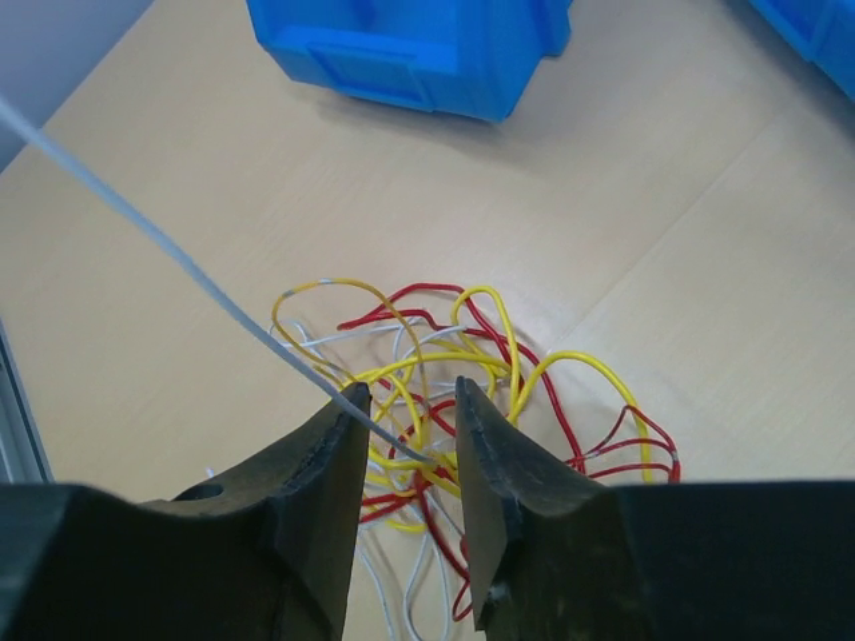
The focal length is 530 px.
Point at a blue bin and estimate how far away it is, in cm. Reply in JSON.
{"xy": [456, 56], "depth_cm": 23.0}
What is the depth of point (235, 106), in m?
0.374
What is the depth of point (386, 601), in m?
0.221
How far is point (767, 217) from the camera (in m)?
0.210
